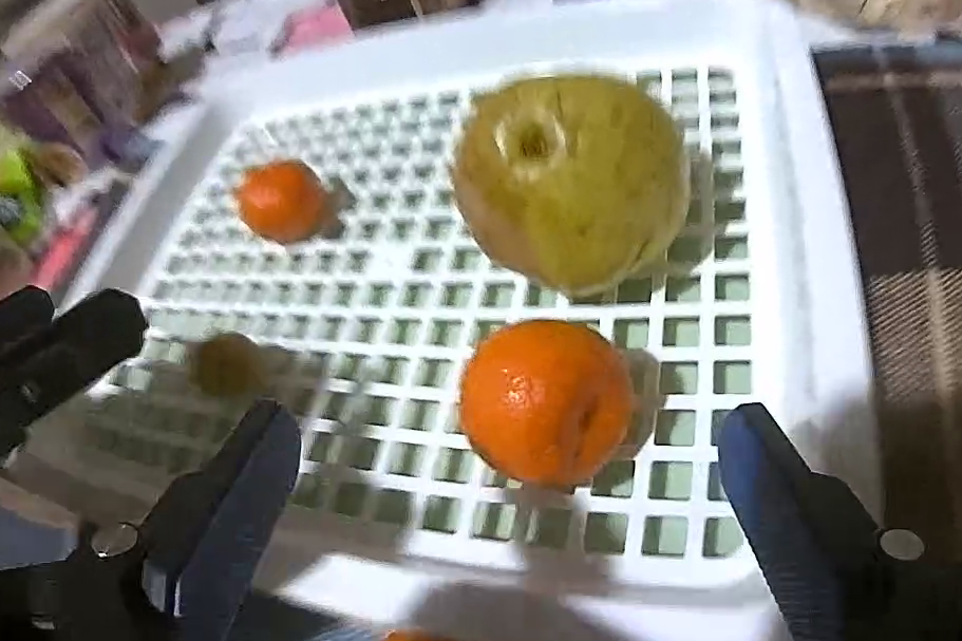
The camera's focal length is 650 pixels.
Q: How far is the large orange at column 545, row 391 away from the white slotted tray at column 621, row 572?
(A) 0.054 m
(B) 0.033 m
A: A
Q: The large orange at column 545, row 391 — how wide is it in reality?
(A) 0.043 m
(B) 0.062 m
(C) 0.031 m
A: A
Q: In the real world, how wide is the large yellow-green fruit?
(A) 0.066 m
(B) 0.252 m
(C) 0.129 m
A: A
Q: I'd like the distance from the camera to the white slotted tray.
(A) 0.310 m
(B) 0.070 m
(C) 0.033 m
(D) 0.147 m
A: D
